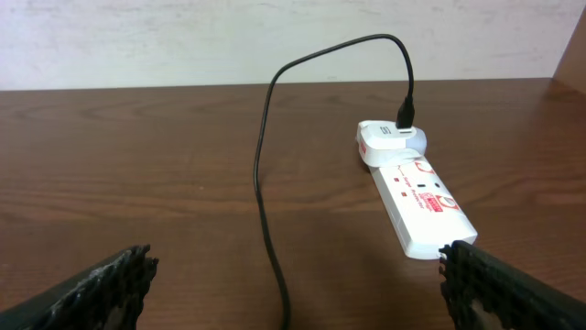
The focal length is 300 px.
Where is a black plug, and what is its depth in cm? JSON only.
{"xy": [406, 115], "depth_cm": 31.8}
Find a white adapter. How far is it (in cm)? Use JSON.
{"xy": [430, 221], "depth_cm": 25.9}
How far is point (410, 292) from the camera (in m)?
0.233
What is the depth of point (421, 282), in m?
0.240
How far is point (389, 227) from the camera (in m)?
0.287
